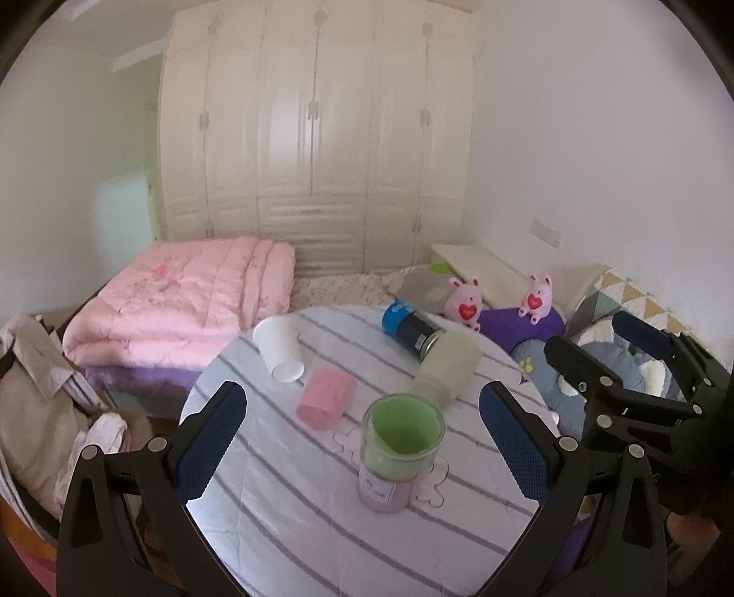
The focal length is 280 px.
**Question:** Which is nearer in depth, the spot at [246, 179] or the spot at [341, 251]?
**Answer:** The spot at [246, 179]

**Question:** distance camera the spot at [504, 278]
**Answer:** Roughly 1.40 meters

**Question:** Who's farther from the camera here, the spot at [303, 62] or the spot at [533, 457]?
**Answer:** The spot at [303, 62]

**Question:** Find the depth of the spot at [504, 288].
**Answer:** Roughly 1.28 meters

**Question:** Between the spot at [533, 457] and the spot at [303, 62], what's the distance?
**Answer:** Roughly 2.18 meters

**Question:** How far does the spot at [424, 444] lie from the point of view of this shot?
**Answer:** Roughly 0.23 meters

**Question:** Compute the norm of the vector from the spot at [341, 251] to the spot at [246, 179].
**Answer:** Roughly 0.89 meters

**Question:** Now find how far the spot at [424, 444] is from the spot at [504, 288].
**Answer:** Roughly 1.26 meters

